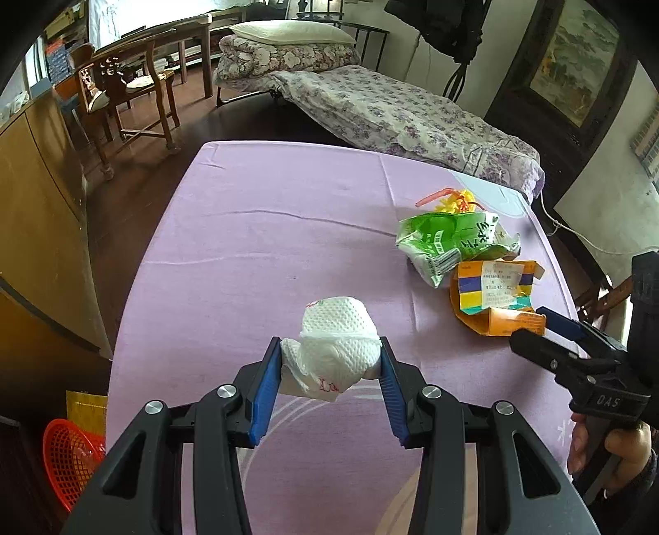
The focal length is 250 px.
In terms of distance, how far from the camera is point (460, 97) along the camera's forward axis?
1089 millimetres

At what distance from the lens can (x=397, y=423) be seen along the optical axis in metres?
0.07

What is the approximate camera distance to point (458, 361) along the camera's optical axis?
0.548ft

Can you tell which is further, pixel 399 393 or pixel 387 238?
pixel 387 238

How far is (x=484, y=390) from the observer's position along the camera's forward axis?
157 mm

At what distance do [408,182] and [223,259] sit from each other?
21.5 cm

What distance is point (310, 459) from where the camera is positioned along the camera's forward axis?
0.12 metres

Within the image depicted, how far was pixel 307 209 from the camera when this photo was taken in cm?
22.1

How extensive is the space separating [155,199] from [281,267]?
102.5cm

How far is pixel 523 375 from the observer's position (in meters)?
0.17

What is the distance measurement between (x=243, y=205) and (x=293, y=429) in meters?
0.19

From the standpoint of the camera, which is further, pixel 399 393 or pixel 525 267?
pixel 525 267

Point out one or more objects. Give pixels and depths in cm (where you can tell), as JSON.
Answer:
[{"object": "purple table", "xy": [268, 247], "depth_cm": 19.5}, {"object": "red mesh basket", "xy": [70, 457]}, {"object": "crumpled white tissue", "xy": [336, 348], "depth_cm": 10.1}, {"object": "bed", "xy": [391, 111], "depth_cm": 71.1}, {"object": "box", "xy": [494, 296], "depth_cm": 18.5}, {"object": "wooden cabinet", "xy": [37, 214]}]

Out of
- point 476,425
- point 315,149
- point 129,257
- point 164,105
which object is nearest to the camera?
point 476,425

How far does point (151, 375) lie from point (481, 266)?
26.0 cm

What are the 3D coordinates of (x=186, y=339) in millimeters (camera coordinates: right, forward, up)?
(-98, 150, -40)

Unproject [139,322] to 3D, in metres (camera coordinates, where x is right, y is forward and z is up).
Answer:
(-0.142, 0.148, -0.031)

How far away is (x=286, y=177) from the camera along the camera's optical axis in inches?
9.47
